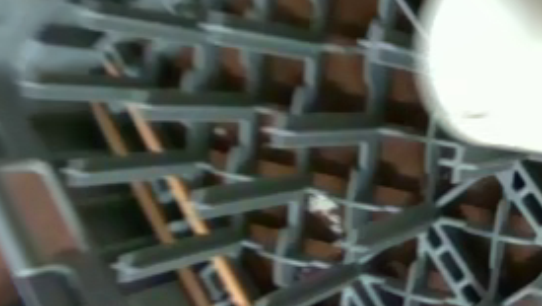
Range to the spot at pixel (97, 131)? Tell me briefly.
Estimated at 42.7 cm.
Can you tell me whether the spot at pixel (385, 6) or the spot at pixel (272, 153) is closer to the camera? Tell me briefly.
Going with the spot at pixel (385, 6).
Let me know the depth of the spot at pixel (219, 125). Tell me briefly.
Maybe 38.5 cm.
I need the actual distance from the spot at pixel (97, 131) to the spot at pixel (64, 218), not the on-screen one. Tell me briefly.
The distance is about 6.9 cm.
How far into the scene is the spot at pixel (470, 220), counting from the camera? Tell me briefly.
I'd say 29.0 cm.
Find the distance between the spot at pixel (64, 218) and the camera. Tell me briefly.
Looks like 38.0 cm.
